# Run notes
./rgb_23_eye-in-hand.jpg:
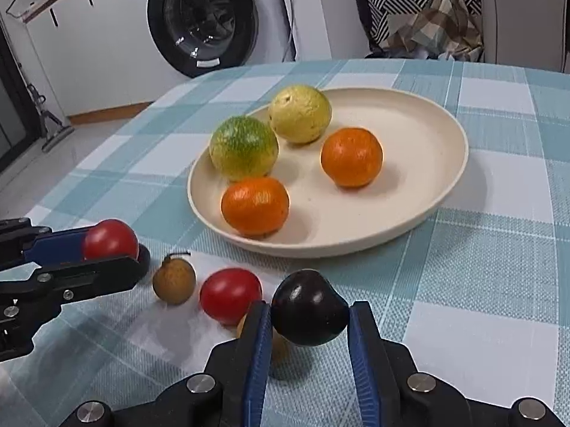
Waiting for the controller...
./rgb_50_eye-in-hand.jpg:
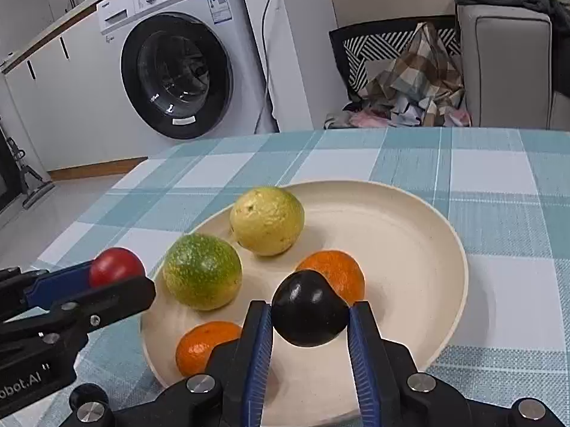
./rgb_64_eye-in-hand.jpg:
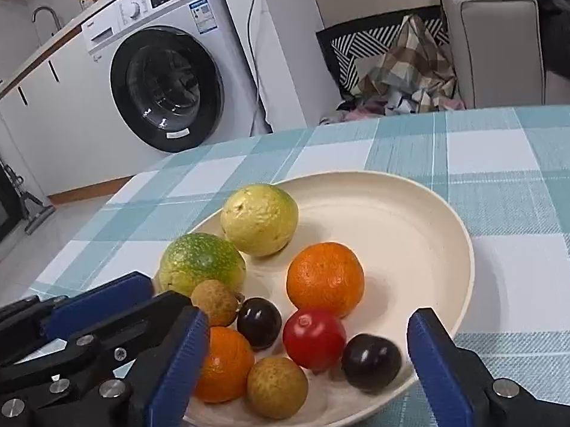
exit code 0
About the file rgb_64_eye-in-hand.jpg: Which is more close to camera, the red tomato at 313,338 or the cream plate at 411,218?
That would be the red tomato.

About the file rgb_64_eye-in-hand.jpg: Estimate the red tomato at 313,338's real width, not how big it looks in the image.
About 2.8 centimetres.

